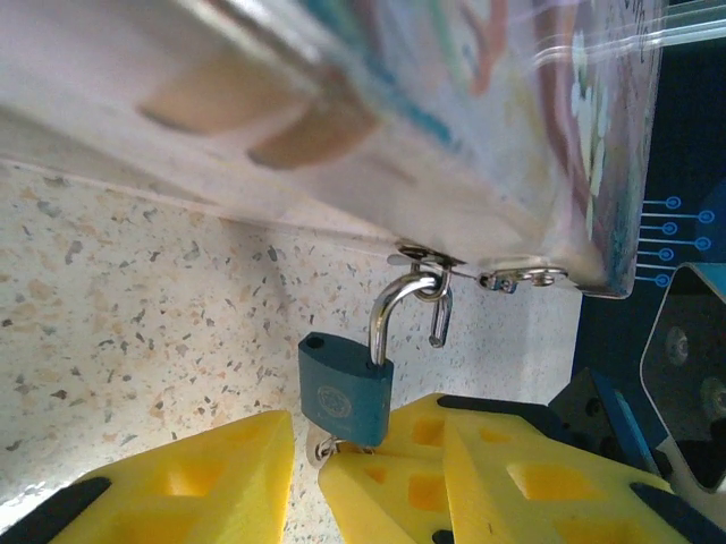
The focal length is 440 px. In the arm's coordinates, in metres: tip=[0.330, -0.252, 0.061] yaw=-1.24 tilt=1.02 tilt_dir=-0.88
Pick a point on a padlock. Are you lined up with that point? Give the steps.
Padlock: at (346, 374)
Going straight down, the gripper lands at: (216, 379)
Offset right in the picture ~ 0.007 m
Offset up in the picture ~ 0.008 m
Picture right, in the arm's axes = (cos(yaw), sin(yaw)) = (cos(-1.24), sin(-1.24)) = (0.325, -0.946)
Picture up, in the arm's axes = (-sin(yaw), cos(yaw)) = (0.946, 0.325)
Move = offset right * picture right + offset up * picture up = 0.007 * (0.325, -0.946) + 0.008 * (0.946, 0.325) = (0.010, -0.004) m
Goal = tip + move = (0.330, -0.252) + (0.010, -0.004) = (0.340, -0.256) m
Length of the move = sqrt(0.010**2 + (-0.004)**2) = 0.011 m
Lined up (within 0.02 m)? 0.011 < 0.02, so yes
